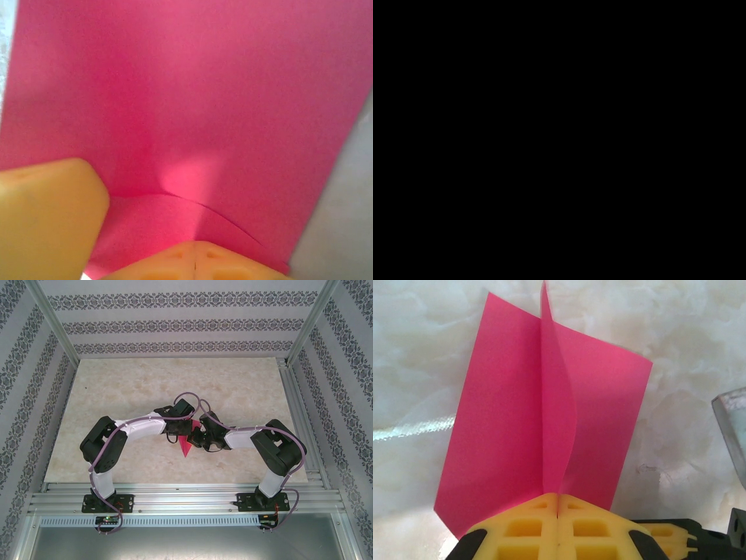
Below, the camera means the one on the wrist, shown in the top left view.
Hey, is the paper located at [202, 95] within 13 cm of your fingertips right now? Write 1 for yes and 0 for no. 1
